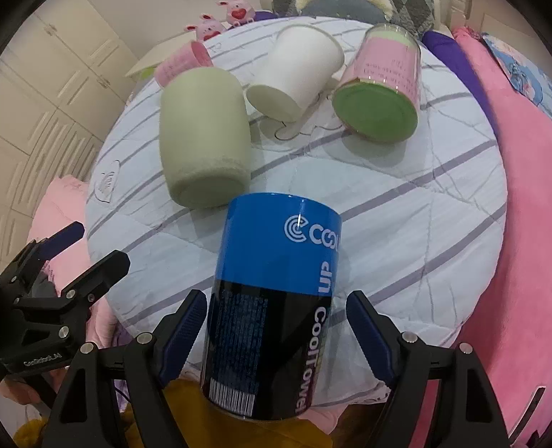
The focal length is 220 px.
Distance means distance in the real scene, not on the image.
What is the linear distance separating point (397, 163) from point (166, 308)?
0.723 ft

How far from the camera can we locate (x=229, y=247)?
0.323 feet

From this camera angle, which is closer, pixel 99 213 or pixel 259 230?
pixel 259 230

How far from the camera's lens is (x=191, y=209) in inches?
7.14

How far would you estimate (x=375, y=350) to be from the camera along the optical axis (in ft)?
0.240

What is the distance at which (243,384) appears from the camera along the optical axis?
7.7 cm

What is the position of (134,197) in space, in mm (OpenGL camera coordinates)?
(-155, 31, -206)

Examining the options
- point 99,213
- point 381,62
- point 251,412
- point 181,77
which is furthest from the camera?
point 99,213

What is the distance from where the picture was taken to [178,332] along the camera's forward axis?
3.04 inches

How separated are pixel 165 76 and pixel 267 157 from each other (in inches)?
8.02

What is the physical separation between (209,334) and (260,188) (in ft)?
0.377

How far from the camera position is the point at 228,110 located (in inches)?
5.42

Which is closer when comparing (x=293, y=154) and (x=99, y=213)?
(x=293, y=154)

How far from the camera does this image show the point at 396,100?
11.4 centimetres

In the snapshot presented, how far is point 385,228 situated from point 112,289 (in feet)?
0.850

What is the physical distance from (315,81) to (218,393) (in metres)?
0.221

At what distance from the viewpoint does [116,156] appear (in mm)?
245

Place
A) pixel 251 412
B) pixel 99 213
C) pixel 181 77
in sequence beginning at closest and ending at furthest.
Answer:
pixel 251 412, pixel 181 77, pixel 99 213

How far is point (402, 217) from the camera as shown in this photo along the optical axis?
0.137 metres

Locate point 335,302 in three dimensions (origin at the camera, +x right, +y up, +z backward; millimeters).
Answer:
(38, -50, -132)

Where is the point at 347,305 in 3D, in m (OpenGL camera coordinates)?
(0.040, -0.045, -0.112)

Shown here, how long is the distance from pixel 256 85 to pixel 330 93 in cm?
8.2

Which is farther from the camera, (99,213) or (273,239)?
(99,213)
